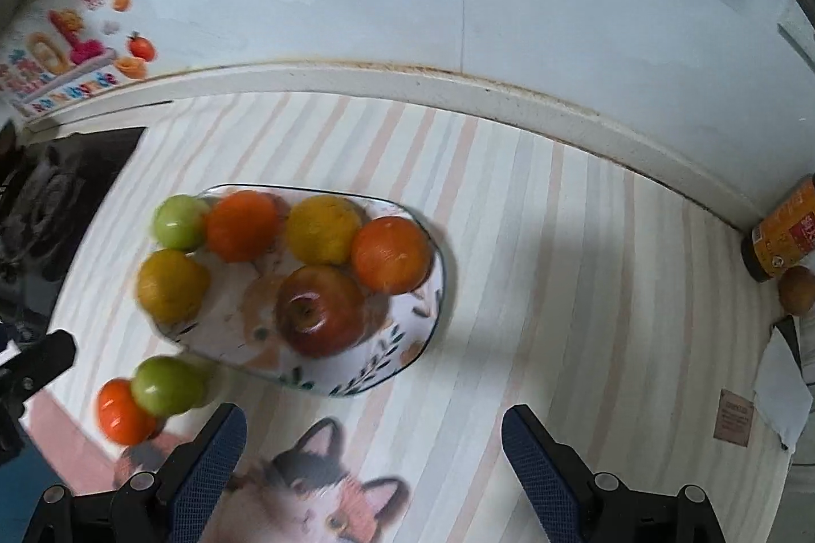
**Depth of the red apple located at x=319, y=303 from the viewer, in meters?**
0.217 m

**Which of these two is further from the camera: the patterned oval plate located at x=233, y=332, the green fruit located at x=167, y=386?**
the patterned oval plate

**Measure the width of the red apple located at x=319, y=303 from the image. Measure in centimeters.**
5.8 cm

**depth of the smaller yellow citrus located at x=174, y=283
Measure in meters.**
0.248 m

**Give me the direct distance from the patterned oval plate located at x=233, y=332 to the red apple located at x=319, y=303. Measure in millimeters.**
107 mm

